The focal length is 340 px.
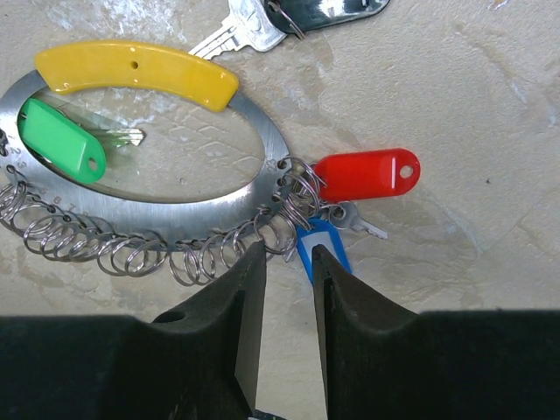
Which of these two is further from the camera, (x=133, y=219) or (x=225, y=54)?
(x=133, y=219)

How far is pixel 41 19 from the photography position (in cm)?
13.6

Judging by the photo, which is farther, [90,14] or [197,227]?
[197,227]

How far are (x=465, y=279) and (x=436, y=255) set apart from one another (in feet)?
0.075

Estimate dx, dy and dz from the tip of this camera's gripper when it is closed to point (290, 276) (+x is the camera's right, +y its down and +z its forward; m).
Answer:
(0.003, 0.016, 0.031)

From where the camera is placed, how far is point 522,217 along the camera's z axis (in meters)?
0.163

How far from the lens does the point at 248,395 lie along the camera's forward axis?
4.22 inches

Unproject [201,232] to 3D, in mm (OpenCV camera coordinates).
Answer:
(-42, 9, 170)

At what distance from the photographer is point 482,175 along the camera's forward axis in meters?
0.156

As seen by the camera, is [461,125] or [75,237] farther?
[75,237]

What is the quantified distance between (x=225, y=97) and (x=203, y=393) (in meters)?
0.112

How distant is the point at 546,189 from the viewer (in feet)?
0.516

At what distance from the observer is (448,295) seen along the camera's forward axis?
18.2 centimetres

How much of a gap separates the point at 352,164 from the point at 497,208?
0.245 feet

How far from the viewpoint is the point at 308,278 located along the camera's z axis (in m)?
0.181

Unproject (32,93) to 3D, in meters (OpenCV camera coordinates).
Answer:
(-0.107, -0.051, 0.143)

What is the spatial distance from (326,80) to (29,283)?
190 millimetres

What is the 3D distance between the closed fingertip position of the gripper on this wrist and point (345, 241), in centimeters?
3.8

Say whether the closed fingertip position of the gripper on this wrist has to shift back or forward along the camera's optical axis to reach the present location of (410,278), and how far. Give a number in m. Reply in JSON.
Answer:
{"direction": "forward", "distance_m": 0.029}

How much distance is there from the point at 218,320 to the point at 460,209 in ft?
0.448

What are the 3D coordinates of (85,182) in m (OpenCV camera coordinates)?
(-0.088, -0.014, 0.149)

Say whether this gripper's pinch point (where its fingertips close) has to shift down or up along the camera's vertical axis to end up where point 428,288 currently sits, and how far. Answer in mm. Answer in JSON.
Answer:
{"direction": "down", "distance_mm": 23}

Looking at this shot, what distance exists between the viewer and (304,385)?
0.213 m

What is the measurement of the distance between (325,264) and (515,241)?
0.114 meters

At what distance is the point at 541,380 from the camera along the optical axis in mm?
30
